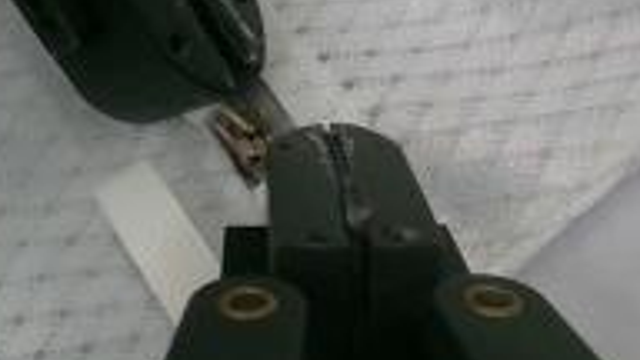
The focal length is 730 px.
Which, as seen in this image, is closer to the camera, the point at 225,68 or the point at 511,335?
the point at 511,335

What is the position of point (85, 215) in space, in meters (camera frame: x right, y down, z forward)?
(-0.034, 0.005, 0.103)

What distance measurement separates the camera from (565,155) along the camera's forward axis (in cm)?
11.2

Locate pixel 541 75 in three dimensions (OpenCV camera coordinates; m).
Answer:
(0.035, -0.017, 0.118)

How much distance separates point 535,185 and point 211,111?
5.1 centimetres

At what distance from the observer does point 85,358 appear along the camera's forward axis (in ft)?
0.312

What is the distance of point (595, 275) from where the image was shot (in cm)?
10.5

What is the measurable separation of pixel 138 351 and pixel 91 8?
1.85 inches

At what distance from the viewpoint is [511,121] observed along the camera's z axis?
4.52 inches

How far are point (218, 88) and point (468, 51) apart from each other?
4.4 centimetres

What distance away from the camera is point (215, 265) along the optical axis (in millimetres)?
97

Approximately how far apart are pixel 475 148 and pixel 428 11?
3.1 cm

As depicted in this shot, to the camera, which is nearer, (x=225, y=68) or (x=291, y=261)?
(x=291, y=261)

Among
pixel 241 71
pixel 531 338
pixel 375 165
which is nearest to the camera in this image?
pixel 531 338

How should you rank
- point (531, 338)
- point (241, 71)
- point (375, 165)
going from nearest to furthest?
point (531, 338) → point (375, 165) → point (241, 71)

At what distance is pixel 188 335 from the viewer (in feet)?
0.206

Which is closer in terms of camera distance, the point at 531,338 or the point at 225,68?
the point at 531,338

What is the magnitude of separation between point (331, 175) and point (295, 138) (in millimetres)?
14

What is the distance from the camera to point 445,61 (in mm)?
120

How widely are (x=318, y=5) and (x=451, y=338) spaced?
8.1cm

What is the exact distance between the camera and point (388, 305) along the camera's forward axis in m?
0.072

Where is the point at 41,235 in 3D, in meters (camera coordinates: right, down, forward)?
(-0.040, 0.008, 0.102)

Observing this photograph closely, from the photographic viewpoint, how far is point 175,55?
0.098 metres
